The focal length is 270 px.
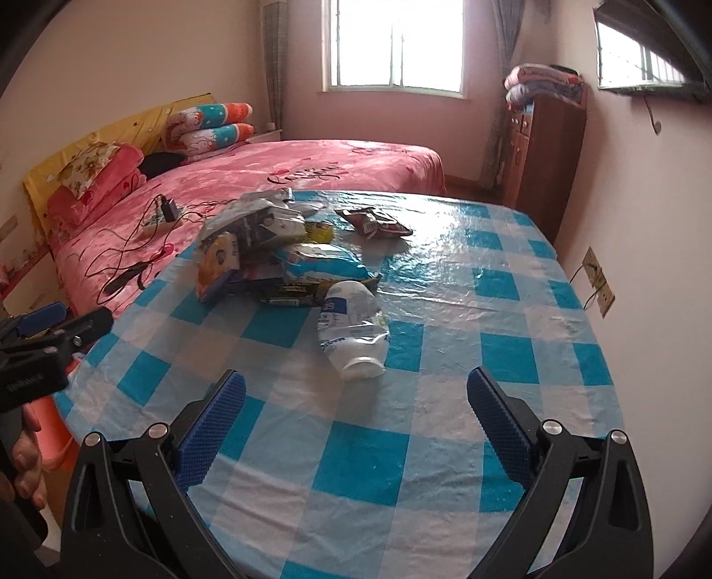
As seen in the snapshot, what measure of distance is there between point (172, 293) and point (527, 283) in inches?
18.35

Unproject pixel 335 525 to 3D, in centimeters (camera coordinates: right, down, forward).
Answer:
(-1.4, 14.6, 12.8)

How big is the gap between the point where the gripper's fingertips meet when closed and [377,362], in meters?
0.079

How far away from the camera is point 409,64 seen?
6.170 ft

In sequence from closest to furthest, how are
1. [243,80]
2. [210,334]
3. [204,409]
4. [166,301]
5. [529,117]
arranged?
[204,409]
[210,334]
[166,301]
[529,117]
[243,80]

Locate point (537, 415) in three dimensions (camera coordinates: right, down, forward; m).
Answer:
(0.149, 0.099, 0.176)

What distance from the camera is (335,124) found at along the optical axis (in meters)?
2.450

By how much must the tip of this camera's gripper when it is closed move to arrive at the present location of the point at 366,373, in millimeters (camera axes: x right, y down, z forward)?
(5, 24, 79)

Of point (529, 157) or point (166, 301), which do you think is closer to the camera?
point (166, 301)

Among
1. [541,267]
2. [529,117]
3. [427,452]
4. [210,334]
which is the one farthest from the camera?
[529,117]

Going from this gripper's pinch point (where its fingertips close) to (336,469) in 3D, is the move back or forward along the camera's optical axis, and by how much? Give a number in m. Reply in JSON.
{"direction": "forward", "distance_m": 0.030}

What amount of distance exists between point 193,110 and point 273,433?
87.34 inches

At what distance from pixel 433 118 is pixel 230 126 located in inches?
69.81

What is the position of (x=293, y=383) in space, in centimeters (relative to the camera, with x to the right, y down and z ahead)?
(-5.4, 7.3, 21.4)

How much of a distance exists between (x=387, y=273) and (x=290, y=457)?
226 millimetres

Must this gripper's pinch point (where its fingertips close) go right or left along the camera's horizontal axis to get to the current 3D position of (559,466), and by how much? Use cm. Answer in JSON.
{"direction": "right", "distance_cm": 5.0}

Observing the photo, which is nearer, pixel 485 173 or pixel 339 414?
pixel 339 414

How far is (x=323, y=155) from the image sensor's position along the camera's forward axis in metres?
1.260

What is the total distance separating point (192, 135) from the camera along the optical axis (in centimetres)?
150.6

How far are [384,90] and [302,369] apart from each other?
8.967ft

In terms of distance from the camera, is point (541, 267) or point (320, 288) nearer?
point (320, 288)

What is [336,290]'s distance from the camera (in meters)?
0.251

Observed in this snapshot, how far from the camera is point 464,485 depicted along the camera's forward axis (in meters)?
0.144

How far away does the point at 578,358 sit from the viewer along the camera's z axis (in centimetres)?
21.2

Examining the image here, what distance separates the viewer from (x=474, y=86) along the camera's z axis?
172.1 centimetres

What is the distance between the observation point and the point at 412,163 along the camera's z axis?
112.3 centimetres

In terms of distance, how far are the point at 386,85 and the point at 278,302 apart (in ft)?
8.942
